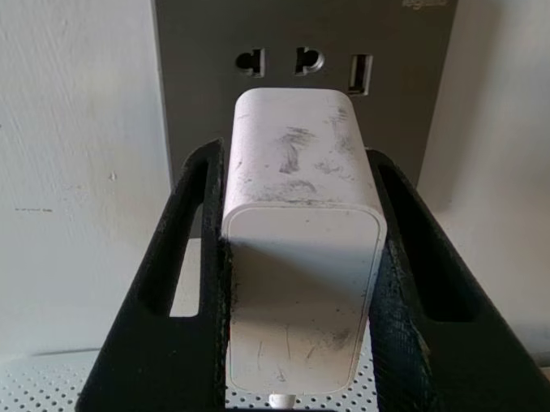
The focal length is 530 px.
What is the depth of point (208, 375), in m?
0.07
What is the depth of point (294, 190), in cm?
9.4
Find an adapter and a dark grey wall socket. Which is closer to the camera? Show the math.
Adapter: pixel (302, 240), depth ≈ 9.4 cm
Dark grey wall socket: pixel (306, 22), depth ≈ 15.2 cm
Depths: 9.4 < 15.2
Closer to the camera: adapter
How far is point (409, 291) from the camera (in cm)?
8.4
